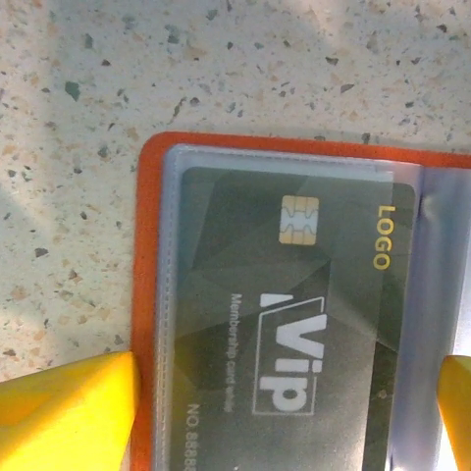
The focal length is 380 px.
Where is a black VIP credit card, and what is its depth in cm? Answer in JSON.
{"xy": [294, 260], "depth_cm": 8.9}
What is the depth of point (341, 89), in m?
0.10
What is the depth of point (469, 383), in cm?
7.9
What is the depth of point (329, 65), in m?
0.10
